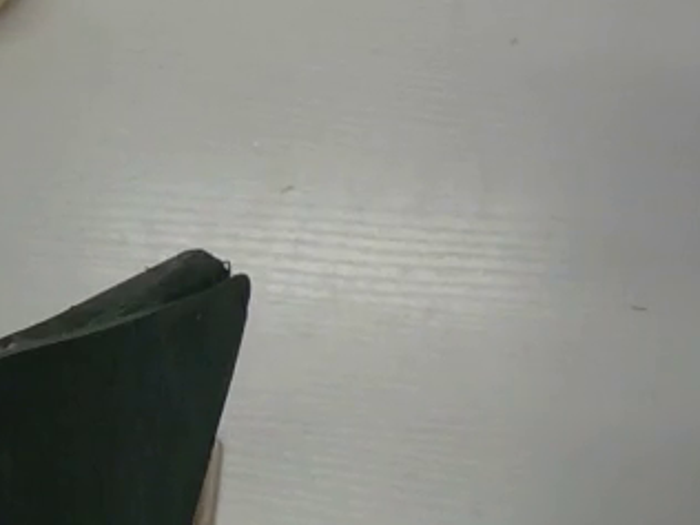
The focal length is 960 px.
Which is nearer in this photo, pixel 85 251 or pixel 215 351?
pixel 215 351

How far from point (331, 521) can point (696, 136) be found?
0.715ft

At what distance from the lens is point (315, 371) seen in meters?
0.408

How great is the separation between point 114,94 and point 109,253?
70 mm

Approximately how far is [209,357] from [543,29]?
0.994ft

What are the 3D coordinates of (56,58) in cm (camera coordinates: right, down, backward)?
(-12.7, -9.1, -44.4)

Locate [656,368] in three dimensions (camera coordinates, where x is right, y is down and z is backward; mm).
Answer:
(125, 44, -382)

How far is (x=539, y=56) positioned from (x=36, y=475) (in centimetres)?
34.3

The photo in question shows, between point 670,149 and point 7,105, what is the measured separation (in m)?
0.290

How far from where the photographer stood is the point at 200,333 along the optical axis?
0.454 feet

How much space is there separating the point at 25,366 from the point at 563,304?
0.314 metres

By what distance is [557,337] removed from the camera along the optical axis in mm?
391

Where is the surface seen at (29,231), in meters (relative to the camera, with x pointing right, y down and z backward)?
(-0.133, -0.015, -0.437)

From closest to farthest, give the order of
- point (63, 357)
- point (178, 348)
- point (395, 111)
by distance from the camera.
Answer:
point (63, 357) < point (178, 348) < point (395, 111)

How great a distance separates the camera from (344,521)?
0.400 meters

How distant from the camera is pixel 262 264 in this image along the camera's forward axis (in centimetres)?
41.7

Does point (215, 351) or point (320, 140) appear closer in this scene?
point (215, 351)

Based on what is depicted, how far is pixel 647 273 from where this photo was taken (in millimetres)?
386

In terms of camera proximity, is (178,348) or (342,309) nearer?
(178,348)

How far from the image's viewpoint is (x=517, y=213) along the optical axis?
0.399 m

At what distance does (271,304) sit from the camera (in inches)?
16.32

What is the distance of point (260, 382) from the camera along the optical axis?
41.2 centimetres

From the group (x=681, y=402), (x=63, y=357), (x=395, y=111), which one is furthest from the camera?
(x=395, y=111)
